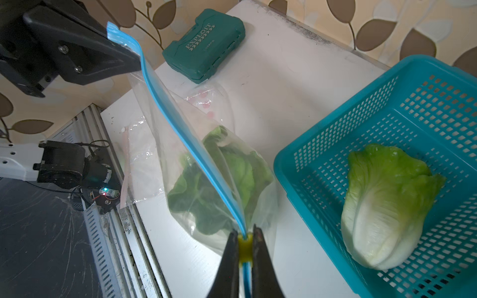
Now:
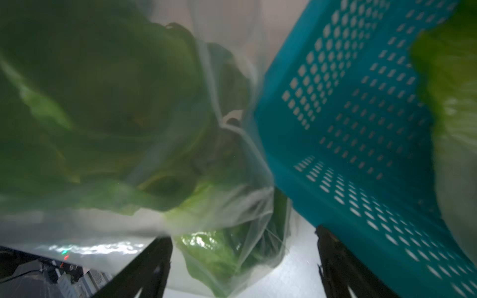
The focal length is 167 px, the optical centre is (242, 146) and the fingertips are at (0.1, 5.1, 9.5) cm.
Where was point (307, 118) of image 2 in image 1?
[299, 166]
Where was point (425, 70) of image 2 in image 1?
[350, 167]
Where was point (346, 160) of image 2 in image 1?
[308, 190]
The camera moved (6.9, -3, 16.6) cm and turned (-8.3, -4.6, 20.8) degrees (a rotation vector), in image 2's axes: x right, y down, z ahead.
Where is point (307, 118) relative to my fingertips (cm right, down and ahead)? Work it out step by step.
Same point in image 1: (299, 166)
Lens distortion: small
Corrected for the turn = (299, 166) rotated by (8.3, 4.6, -20.8) degrees = (313, 118)
Shift in x = 313 − 307 = 6 px, too small to triangulate
Depth ≈ 17.9 cm
Right of the camera ≈ 7.0 cm
Down from the camera ≈ -2.8 cm
Offset = (right, down, depth) − fingertips = (7.0, -2.8, 17.9) − (0.1, 5.1, 9.5) = (6.9, -7.9, 8.4) cm
Between the fingers? no
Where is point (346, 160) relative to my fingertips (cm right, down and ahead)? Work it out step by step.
Same point in image 1: (308, 190)
Lens distortion: small, but non-square pixels can throw off triangulation
Depth ≈ 18.2 cm
Right of the camera = (x − centre x) × depth / focal length = (346 − 242) × 18.2 / 167 = 11.3 cm
Down from the camera = (y − centre y) × depth / focal length = (160 − 146) × 18.2 / 167 = 1.5 cm
Offset = (right, down, depth) − fingertips = (11.3, 1.5, 18.2) − (0.1, 5.1, 9.5) = (11.2, -3.6, 8.7) cm
Between the fingers? no
